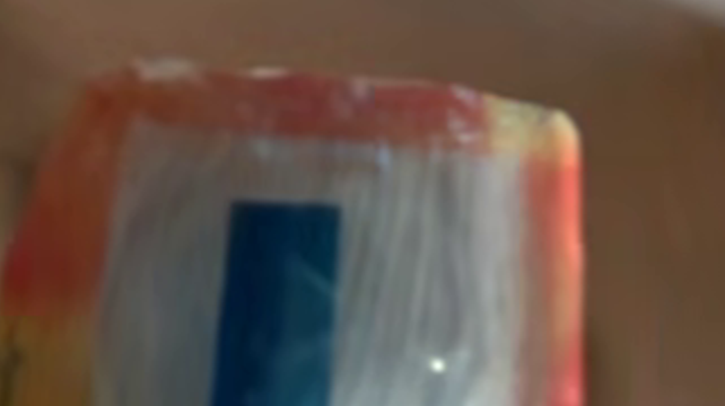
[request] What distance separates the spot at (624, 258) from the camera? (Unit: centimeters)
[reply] about 73.5 centimeters
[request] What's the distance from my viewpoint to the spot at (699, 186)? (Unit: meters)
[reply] about 0.862 meters
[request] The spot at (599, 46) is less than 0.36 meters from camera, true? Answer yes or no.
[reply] no
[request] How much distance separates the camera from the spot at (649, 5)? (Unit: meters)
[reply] about 0.917 meters
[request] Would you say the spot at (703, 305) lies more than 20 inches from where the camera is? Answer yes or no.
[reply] yes
